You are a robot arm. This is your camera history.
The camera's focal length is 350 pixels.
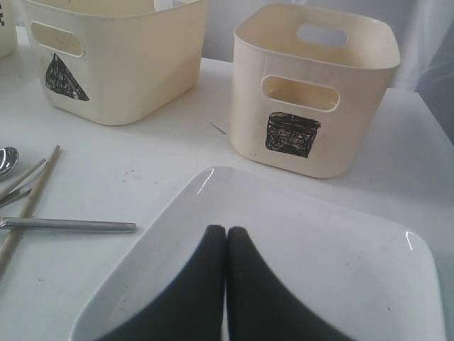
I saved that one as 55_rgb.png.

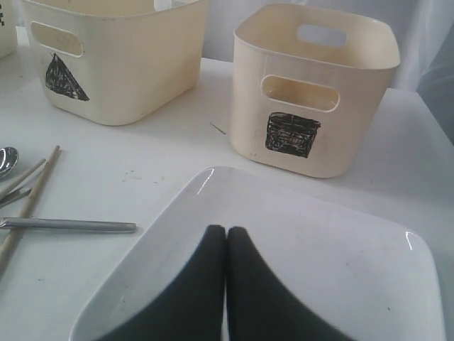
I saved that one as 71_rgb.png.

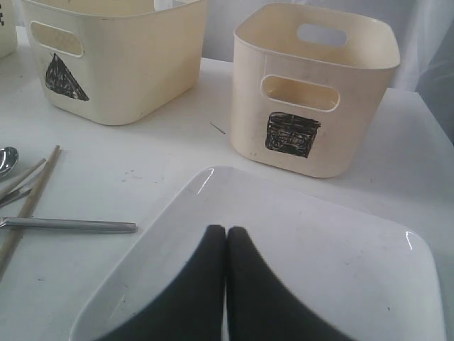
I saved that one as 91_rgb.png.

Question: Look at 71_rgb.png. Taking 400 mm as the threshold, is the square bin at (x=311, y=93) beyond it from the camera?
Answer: Yes

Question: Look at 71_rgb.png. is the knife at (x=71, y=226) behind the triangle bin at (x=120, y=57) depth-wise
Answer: No

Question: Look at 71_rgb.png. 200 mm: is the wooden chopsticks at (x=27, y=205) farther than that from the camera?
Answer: Yes

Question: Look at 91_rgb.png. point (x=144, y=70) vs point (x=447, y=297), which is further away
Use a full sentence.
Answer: Of point (x=144, y=70) and point (x=447, y=297), the more remote from the camera is point (x=144, y=70).

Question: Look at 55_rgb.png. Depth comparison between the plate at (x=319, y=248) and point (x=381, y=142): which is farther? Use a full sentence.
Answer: Of the plate at (x=319, y=248) and point (x=381, y=142), the one with the larger depth is point (x=381, y=142).

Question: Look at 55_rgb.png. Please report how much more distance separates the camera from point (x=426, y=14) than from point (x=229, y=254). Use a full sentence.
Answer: Depth-wise, point (x=426, y=14) exceeds point (x=229, y=254) by 633 mm.

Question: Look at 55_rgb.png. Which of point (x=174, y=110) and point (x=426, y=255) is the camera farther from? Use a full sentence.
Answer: Between point (x=174, y=110) and point (x=426, y=255), the object deeper in the scene is point (x=174, y=110).

